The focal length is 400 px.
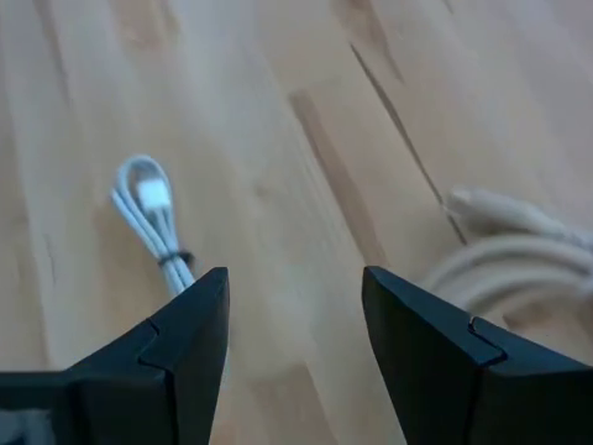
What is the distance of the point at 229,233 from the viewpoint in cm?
21.1

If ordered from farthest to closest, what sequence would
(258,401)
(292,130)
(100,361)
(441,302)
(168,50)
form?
(168,50), (292,130), (258,401), (441,302), (100,361)

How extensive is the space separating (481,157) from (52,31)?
0.297 metres

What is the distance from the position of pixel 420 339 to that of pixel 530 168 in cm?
15.0

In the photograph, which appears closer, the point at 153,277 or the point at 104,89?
the point at 153,277

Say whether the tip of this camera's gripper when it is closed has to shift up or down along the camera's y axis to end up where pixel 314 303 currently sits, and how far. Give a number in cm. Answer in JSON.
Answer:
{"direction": "down", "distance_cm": 2.2}

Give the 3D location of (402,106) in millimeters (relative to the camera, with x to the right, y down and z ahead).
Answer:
(54, -60, 211)

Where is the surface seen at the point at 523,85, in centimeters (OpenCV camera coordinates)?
(11.0, -6.7, 20.2)

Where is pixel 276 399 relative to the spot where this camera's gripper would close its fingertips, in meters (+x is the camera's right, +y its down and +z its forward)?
(-0.012, 0.067, 0.082)

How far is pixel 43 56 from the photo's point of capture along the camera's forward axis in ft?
0.889

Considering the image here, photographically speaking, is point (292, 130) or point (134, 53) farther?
point (134, 53)

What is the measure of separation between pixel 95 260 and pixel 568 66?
10.44 inches

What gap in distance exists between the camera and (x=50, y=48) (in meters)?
0.272

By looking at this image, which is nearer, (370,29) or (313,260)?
(313,260)

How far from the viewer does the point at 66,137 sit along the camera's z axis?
24.7 centimetres

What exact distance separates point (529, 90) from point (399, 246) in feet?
0.325

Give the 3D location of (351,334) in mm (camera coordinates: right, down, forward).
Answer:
(26, 53, 192)

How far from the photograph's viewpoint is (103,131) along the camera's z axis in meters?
0.243

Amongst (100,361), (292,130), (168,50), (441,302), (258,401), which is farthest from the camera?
(168,50)

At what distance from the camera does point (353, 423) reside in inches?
7.24

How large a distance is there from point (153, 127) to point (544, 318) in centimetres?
22.4

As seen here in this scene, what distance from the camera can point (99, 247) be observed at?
0.223m

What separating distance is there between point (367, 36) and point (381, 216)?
104mm

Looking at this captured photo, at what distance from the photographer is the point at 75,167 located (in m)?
0.240

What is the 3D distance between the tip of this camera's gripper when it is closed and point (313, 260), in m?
0.090

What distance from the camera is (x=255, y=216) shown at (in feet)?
0.690

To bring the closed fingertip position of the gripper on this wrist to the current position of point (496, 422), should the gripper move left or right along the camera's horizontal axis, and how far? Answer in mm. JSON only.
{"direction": "right", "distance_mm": 26}
